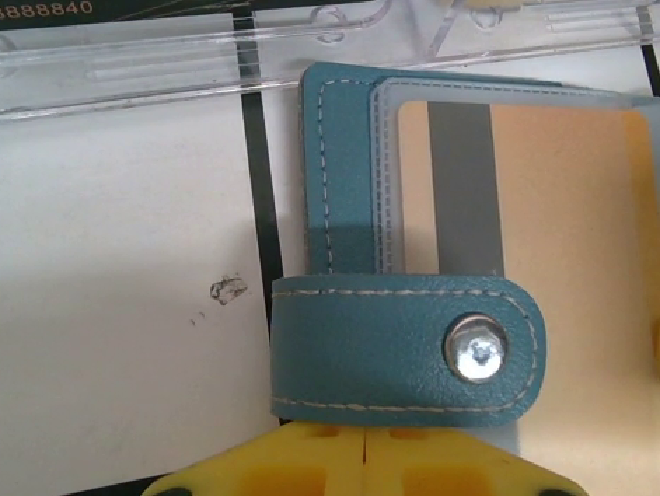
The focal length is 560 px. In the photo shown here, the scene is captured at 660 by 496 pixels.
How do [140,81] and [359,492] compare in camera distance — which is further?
[140,81]

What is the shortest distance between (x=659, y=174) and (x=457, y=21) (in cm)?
5.4

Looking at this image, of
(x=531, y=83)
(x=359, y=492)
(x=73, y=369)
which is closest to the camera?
(x=359, y=492)

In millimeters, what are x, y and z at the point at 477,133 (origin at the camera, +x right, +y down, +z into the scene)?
(28, -22, 105)

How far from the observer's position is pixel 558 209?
0.344 feet

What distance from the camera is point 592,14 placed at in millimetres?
130

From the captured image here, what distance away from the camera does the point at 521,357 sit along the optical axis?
0.247 feet

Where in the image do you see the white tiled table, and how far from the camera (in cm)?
[81,310], 9.3 cm

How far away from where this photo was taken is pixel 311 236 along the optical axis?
0.098 metres

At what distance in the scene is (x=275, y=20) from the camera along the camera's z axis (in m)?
0.108

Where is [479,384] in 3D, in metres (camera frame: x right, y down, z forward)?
(0.020, 0.018, 0.074)

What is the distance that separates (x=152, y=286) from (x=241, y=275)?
0.050 ft

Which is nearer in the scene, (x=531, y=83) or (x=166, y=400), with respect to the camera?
(x=166, y=400)

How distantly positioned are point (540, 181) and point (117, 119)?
8.0 cm

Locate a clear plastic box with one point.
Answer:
(194, 72)

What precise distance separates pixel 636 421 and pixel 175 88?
0.105 metres

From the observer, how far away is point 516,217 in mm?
103

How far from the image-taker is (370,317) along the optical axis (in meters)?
0.076

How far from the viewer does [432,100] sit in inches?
4.11
